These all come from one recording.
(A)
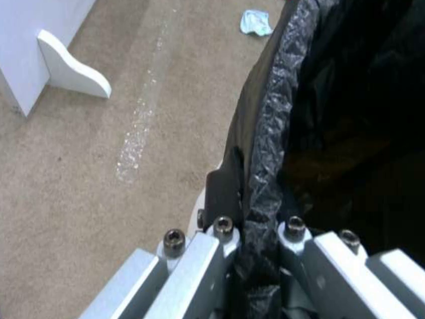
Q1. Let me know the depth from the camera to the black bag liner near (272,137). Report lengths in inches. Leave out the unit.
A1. 4.0

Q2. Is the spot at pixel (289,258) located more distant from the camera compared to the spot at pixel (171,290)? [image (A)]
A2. Yes

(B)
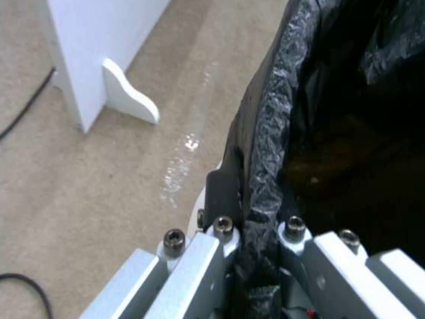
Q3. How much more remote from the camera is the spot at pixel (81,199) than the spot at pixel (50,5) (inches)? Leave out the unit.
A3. 5.4

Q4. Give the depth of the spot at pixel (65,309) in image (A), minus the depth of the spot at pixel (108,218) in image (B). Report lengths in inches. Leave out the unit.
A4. -4.4

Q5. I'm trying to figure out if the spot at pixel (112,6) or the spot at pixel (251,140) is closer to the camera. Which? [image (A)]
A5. spot at pixel (251,140)

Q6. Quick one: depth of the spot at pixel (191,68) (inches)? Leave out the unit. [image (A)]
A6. 29.3

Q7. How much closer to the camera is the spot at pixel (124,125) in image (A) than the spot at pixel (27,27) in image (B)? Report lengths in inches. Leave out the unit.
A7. 6.2

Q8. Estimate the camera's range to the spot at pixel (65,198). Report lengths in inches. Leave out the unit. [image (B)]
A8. 21.5

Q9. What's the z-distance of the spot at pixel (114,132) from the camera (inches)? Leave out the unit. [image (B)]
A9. 25.4

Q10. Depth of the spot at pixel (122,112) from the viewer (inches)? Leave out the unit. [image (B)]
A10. 26.7

